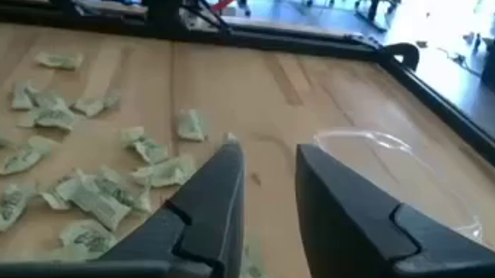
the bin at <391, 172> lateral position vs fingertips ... 144 millimeters right.
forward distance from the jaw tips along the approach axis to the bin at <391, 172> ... 315 millimeters.
